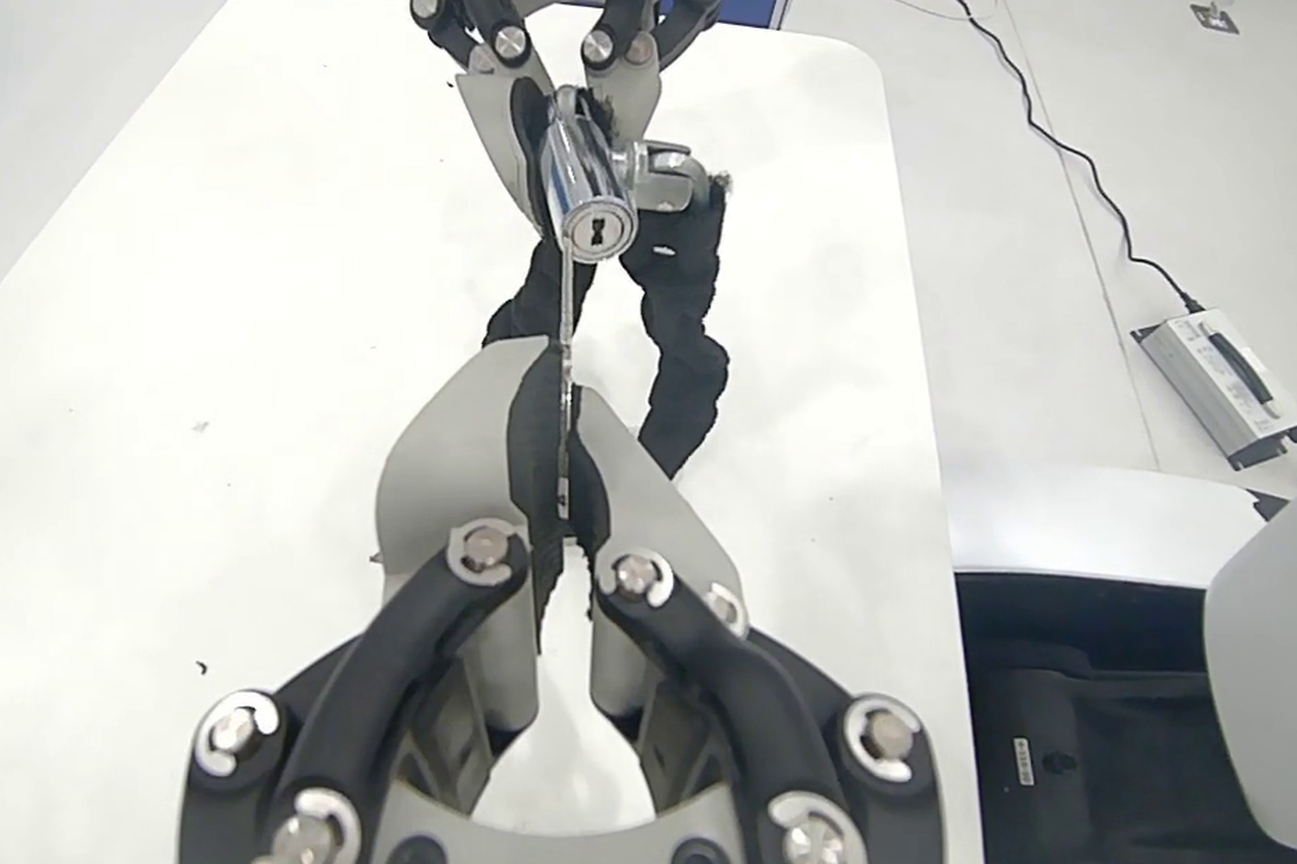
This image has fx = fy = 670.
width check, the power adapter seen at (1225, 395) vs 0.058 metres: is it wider yes
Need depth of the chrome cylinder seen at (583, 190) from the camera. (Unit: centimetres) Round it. Around 15 centimetres.
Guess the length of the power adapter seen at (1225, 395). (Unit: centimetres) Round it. 27 centimetres.
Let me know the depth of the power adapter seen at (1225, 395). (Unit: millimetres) The power adapter seen at (1225, 395) sits about 1025 millimetres away.
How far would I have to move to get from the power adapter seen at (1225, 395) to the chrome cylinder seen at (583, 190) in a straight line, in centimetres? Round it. Approximately 138 centimetres.
